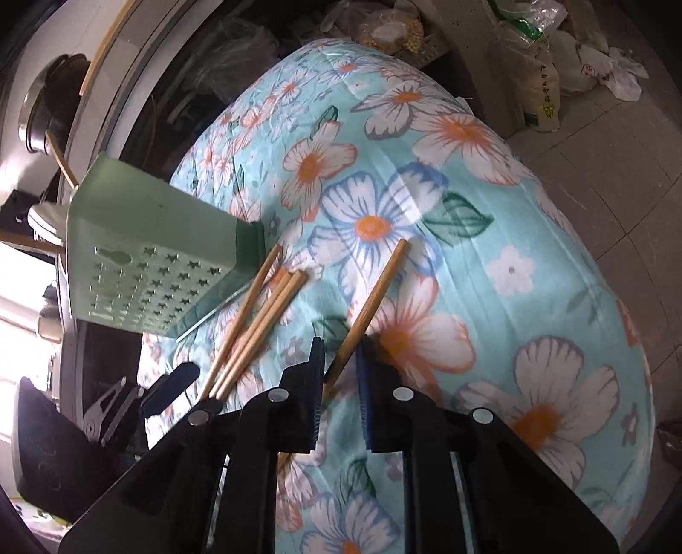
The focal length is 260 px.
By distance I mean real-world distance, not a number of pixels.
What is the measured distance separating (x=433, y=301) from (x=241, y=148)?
0.245 metres

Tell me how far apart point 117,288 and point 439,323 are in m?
0.218

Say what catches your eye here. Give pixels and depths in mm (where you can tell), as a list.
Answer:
- lone chopstick [375,293]: 108 mm
- floor [618,141]

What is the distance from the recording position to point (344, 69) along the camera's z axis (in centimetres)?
17.7

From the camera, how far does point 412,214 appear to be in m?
0.106

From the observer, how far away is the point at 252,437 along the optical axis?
0.060 meters

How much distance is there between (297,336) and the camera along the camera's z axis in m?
0.140

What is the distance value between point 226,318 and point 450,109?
208 mm

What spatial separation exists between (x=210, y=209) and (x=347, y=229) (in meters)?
0.107

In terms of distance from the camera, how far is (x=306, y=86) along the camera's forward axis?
0.200m

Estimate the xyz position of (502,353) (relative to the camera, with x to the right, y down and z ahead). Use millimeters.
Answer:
(58, 25, 77)

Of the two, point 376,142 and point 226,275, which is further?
point 226,275

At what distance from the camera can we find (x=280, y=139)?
0.189 metres

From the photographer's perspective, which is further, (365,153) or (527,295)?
(365,153)

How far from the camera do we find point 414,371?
96mm

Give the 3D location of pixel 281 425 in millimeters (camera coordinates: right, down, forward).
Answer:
(-17, 44, 71)

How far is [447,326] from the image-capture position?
91 millimetres

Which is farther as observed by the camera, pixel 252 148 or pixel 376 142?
pixel 252 148
